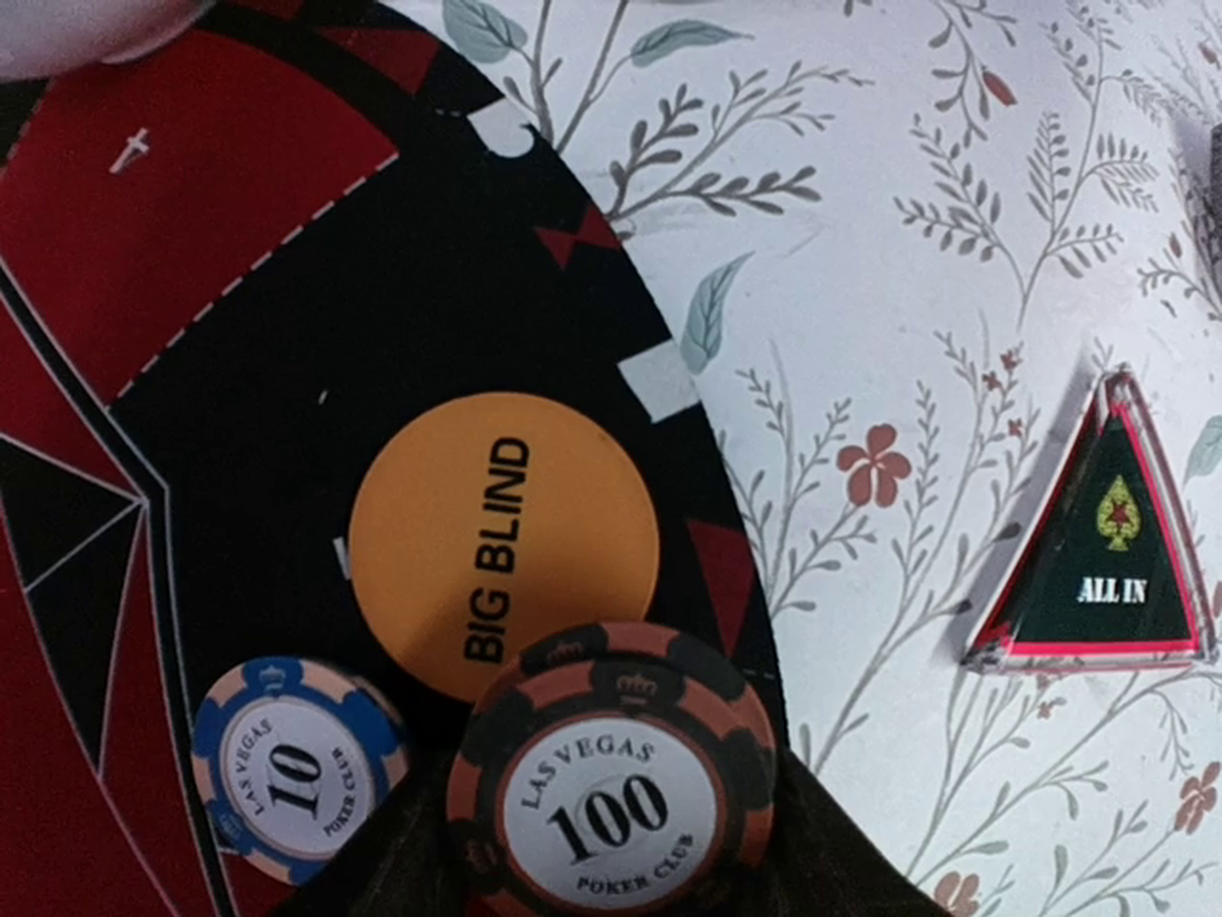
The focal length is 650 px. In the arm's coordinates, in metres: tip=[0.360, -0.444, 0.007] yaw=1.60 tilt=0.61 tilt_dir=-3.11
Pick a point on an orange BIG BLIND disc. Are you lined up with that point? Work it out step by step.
Orange BIG BLIND disc: pixel (503, 530)
Going straight down, the gripper lands at: (607, 779)
Gap right in the picture: about -0.016 m
Gap up in the picture: about 0.040 m
Picture right, in the arm's axes = (cos(yaw), sin(yaw)) = (cos(1.60), sin(1.60)) = (-0.029, 1.000)
Picture up, in the arm's axes = (-sin(yaw), cos(yaw)) = (-1.000, -0.029)
Move = gap right * picture right + gap up * picture up = -0.016 * (-0.029, 1.000) + 0.040 * (-1.000, -0.029) = (-0.040, -0.017) m
New position = tip + move = (0.360, -0.444) + (-0.040, -0.017) = (0.320, -0.461) m
Distance to move = sqrt((-0.040)^2 + (-0.017)^2) = 0.043 m
Lined up (within 0.02 m)? 0.043 >= 0.02, so no
